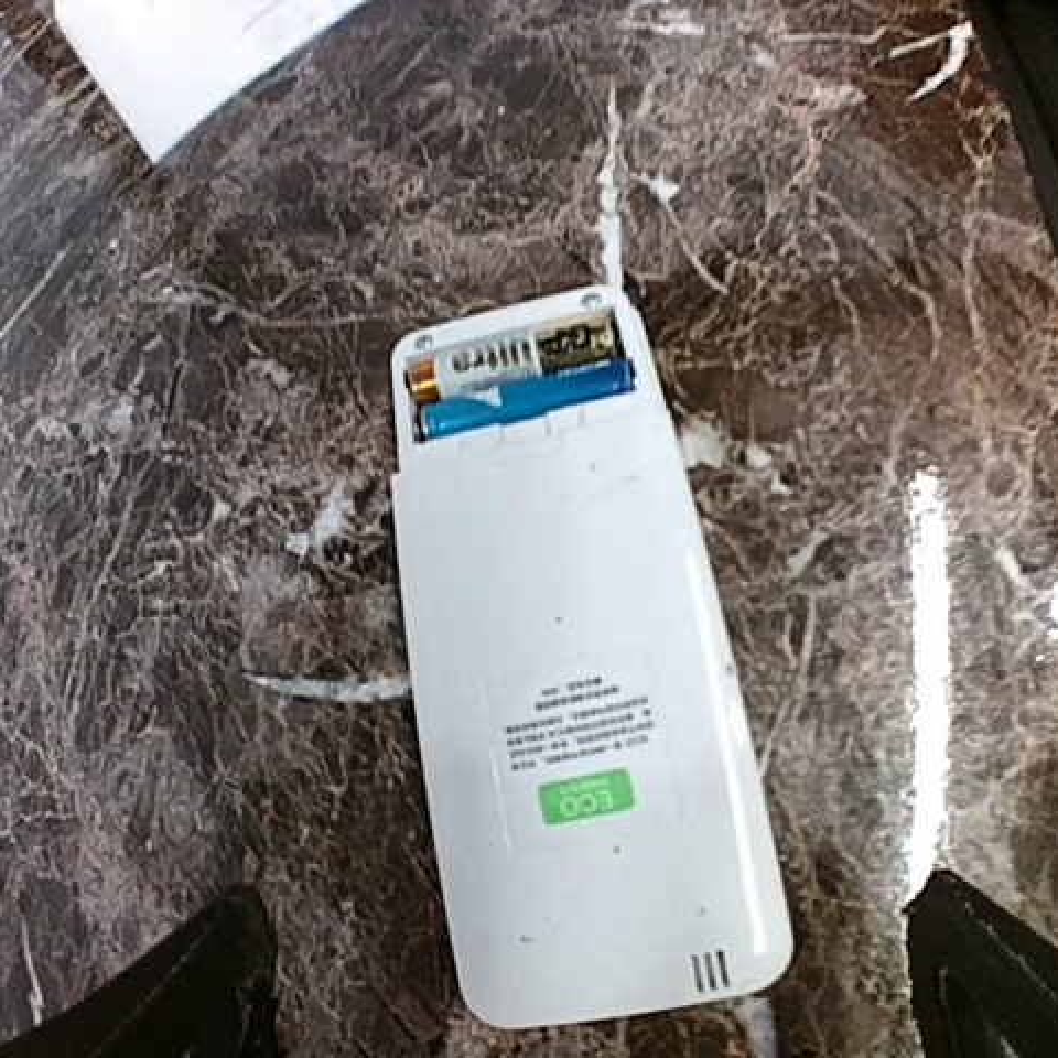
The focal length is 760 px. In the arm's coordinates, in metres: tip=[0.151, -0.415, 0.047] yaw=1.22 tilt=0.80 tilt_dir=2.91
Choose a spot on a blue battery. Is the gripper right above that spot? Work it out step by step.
Blue battery: pixel (514, 402)
Spot straight below the gripper: (607, 917)
Offset right in the image ≈ -0.016 m
Offset up in the image ≈ 0.093 m
Image right, in the arm's axes = (cos(yaw), sin(yaw)) = (cos(1.22), sin(1.22)) = (0.344, 0.939)
Image up, in the arm's axes = (-sin(yaw), cos(yaw)) = (-0.939, 0.344)
Move = offset right × image right + offset up × image up = -0.016 × (0.344, 0.939) + 0.093 × (-0.939, 0.344) = (-0.093, 0.017) m
New position = tip + move = (0.151, -0.415) + (-0.093, 0.017) = (0.058, -0.398) m
Distance to move = √((-0.093)² + 0.017²) = 0.095 m
Lined up (within 0.02 m)? 0.095 ≥ 0.02, so no
